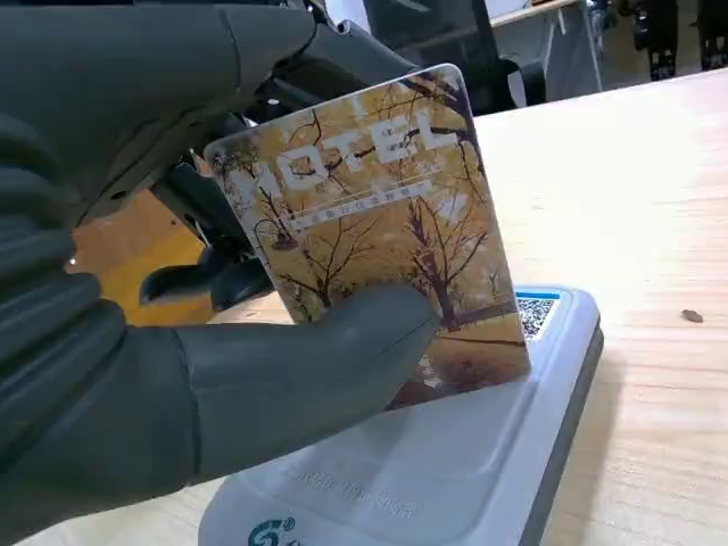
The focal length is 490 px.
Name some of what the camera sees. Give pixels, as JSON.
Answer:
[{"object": "hotel card", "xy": [379, 204]}]

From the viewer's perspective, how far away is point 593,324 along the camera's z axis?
15.3cm

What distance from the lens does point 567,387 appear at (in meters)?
0.134

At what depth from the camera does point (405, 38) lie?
1470 millimetres

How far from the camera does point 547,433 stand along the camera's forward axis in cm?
12.2

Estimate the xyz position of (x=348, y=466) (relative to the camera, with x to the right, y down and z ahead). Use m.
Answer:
(-0.004, 0.053, 0.134)

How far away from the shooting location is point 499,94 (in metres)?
1.437

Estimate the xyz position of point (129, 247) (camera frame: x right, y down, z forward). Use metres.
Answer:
(-0.125, -0.014, 0.276)

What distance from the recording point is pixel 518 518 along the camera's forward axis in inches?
4.17

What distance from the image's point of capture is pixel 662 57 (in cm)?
174.1

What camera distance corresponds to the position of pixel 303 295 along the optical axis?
0.139 metres
